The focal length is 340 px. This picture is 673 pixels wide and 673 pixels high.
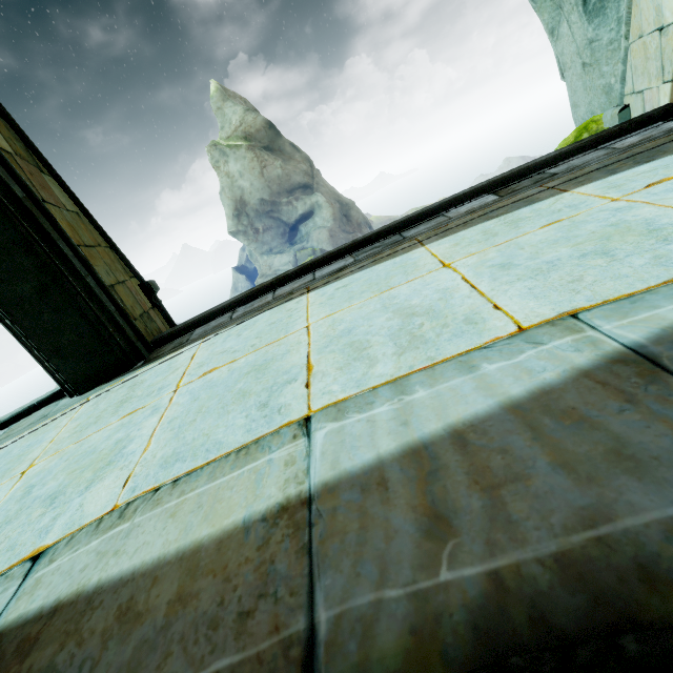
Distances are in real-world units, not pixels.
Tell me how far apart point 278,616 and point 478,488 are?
424 mm

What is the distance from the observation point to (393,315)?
5.10 ft

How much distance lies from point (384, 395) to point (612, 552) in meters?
0.62

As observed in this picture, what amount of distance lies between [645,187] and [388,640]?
7.05 ft

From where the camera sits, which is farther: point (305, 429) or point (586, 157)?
point (586, 157)

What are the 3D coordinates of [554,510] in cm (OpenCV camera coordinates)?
(35, 28, 55)

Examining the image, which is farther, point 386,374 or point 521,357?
point 386,374

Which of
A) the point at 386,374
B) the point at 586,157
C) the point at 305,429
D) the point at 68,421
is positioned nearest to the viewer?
the point at 305,429

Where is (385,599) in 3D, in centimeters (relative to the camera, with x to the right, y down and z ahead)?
(8, 42, 54)

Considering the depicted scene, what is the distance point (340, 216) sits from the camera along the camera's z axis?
40.6 metres

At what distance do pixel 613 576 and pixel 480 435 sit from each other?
1.04 ft

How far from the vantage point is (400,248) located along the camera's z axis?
275 centimetres

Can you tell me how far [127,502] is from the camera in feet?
3.68

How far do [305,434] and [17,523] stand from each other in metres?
1.29

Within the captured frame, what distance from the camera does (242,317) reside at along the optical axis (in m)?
3.05

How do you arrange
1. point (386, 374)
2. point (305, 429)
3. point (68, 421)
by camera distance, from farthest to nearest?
1. point (68, 421)
2. point (386, 374)
3. point (305, 429)

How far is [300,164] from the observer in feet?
135

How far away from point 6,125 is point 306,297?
10.6 ft

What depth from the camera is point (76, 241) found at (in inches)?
123

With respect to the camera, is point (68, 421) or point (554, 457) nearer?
point (554, 457)

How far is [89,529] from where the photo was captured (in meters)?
1.08

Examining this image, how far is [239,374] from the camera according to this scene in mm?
1747

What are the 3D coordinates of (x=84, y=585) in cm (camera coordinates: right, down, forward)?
(-64, 64, 86)
